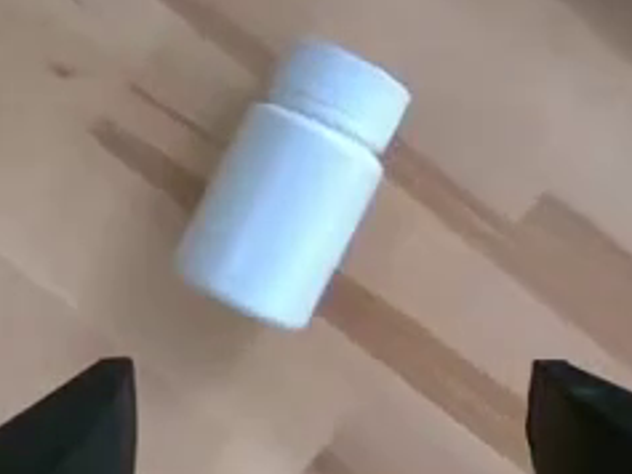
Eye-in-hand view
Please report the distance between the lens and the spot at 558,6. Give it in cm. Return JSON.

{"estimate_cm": 25.8}

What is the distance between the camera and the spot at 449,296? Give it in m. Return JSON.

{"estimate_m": 0.260}

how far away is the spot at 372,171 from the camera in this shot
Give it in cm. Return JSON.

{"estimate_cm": 22.6}

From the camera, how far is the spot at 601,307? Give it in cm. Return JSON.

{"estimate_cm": 26.4}

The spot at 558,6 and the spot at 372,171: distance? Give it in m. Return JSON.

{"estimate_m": 0.082}

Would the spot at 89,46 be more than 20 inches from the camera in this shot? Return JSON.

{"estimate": false}

